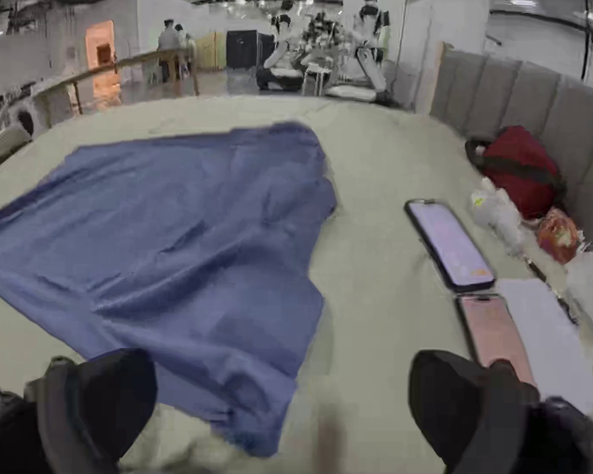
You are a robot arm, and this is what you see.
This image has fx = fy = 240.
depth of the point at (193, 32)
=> 511.6 cm
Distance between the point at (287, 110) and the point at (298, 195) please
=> 53.2 cm
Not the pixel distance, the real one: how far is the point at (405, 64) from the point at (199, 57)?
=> 626.9 cm
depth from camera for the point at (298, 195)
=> 30.3 cm
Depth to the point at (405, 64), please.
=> 272.7 cm
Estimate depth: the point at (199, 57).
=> 578.3 cm
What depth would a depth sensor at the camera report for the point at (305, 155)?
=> 39.8 cm
